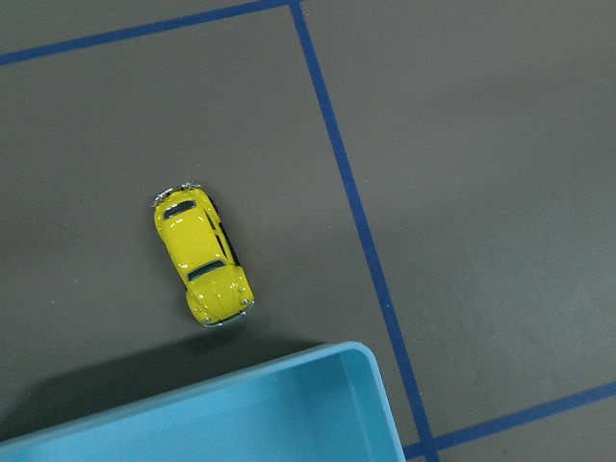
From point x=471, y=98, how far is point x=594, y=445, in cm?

29.2

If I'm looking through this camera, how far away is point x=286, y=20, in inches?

14.8

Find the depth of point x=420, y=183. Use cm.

36.3

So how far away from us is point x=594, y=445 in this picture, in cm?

34.1

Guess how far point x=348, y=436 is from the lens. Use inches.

13.0

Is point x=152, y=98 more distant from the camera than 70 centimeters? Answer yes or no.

No.

